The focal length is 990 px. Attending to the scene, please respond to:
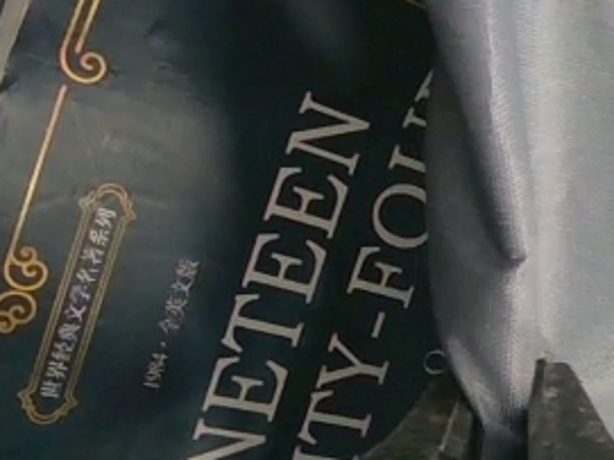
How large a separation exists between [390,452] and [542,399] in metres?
0.03

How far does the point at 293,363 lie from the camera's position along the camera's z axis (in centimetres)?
18.1

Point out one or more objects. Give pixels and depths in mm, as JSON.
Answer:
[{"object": "dark blue book", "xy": [182, 259], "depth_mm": 171}]

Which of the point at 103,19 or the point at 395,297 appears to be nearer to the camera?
the point at 103,19

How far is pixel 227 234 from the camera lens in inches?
6.78

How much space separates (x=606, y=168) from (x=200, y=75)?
74 millimetres

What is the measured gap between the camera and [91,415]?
17.1cm

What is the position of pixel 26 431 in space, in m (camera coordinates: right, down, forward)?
(-0.043, 0.032, 0.168)

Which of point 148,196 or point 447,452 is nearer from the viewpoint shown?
point 447,452

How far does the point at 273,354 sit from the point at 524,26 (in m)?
0.07

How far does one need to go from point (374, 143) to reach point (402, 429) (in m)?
0.08

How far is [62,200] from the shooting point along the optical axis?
164mm

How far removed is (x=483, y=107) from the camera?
0.15 meters

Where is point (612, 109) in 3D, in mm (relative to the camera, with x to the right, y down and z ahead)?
(58, -23, 181)

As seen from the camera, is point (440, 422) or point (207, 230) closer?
point (440, 422)

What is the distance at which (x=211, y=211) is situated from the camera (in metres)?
0.17

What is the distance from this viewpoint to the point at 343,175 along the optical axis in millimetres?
177

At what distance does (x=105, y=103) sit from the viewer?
0.530 ft
